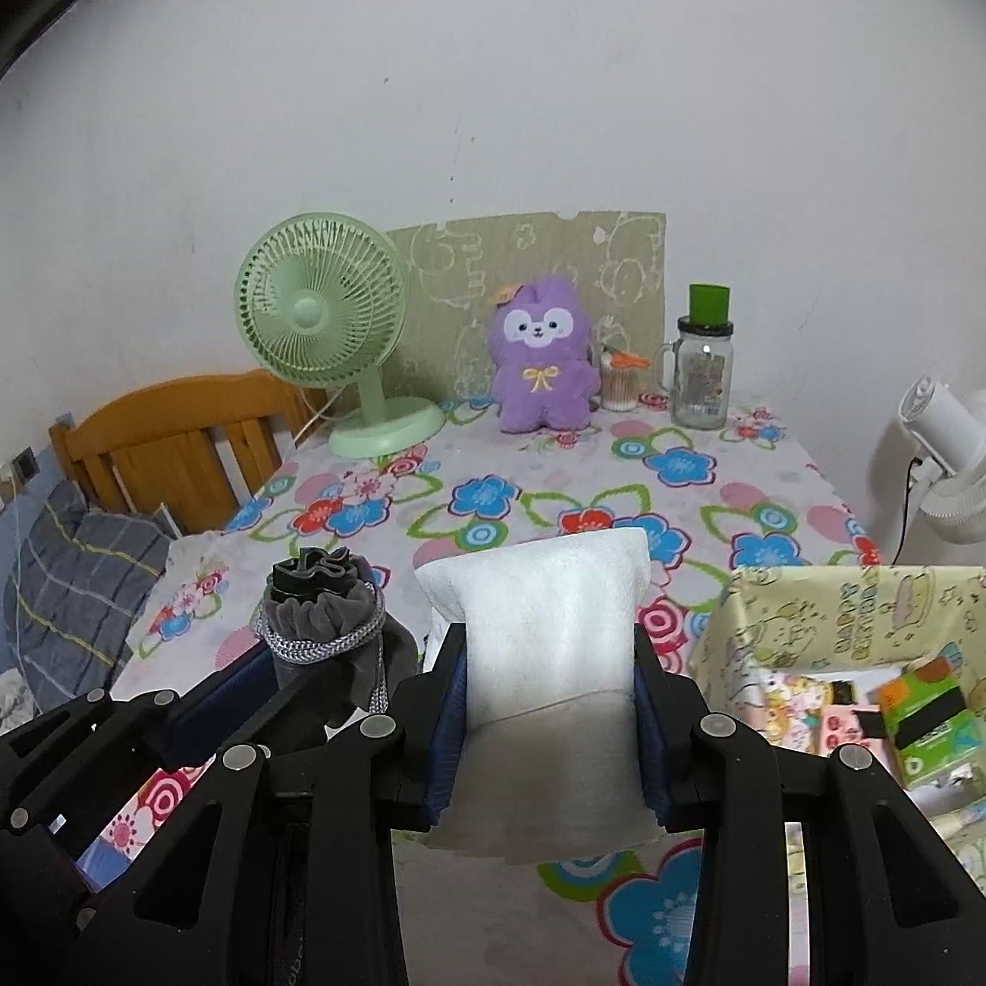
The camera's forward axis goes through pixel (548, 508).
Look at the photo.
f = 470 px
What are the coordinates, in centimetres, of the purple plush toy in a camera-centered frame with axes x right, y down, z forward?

(-0.9, -23.4, 56.6)

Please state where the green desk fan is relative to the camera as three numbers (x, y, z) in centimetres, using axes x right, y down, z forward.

(-23.6, -25.2, 41.0)

